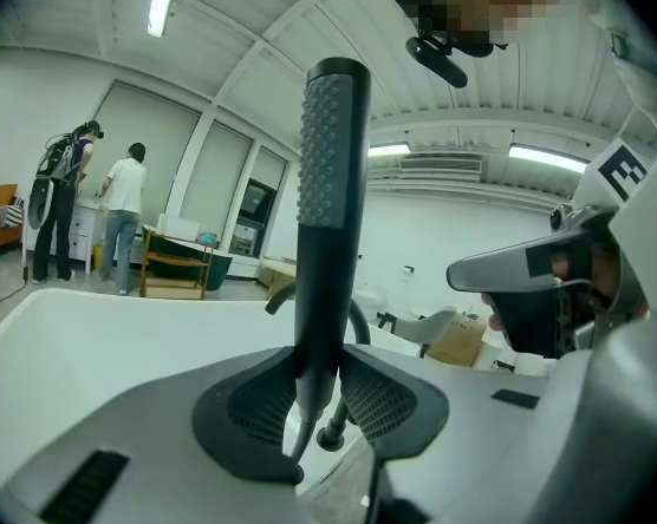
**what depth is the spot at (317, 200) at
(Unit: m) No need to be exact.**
0.07m

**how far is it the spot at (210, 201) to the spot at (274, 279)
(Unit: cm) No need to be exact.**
158cm

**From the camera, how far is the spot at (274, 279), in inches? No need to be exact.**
106in

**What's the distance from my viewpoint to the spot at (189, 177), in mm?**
1895mm

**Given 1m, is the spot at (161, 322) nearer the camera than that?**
yes

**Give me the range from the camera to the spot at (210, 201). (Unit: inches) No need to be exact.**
91in

